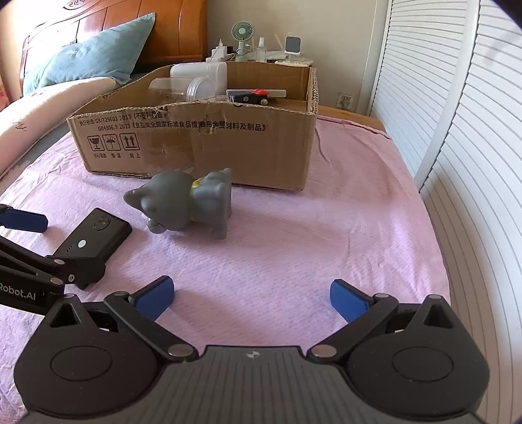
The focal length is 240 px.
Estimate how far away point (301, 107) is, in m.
0.33
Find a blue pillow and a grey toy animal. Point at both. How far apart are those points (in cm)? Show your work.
Blue pillow: at (111, 53), depth ≈ 71.3 cm
Grey toy animal: at (175, 199), depth ≈ 15.5 cm
Offset in the image plane ≈ 91.0 cm
Depth offset = 71.3 − 15.5 = 55.8 cm
Distance = √(offset in the image plane² + depth offset²) = √(91.0² + 55.8²) = 106.7 cm
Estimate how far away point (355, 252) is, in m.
0.17
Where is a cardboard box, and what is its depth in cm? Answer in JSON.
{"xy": [126, 133], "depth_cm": 19.0}
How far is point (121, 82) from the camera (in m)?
0.77
